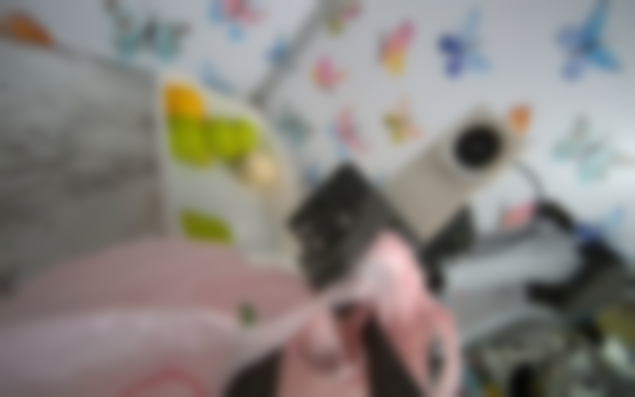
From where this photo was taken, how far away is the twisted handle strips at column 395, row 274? Approximately 0.084 metres.
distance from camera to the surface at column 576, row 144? Approximately 0.534 metres.
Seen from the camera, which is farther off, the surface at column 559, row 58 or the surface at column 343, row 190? The surface at column 559, row 58.
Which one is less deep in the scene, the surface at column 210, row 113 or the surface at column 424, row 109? The surface at column 210, row 113.
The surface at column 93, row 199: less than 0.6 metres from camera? Yes.
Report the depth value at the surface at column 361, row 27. Approximately 0.641 metres.
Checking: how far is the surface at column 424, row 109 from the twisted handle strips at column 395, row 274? Approximately 0.669 metres.
